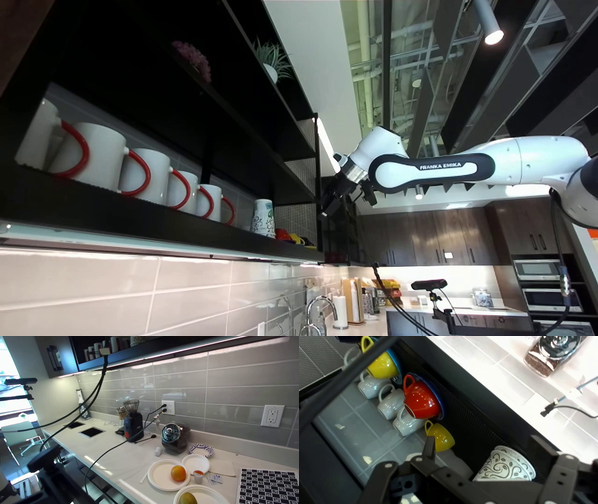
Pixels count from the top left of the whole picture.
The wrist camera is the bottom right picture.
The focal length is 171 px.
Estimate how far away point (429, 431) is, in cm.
53.3
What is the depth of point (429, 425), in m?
0.563
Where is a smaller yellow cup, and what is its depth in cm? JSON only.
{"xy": [441, 438], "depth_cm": 51.4}
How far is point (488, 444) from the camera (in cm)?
37.3
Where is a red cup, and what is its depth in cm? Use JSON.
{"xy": [422, 400], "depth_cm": 37.5}
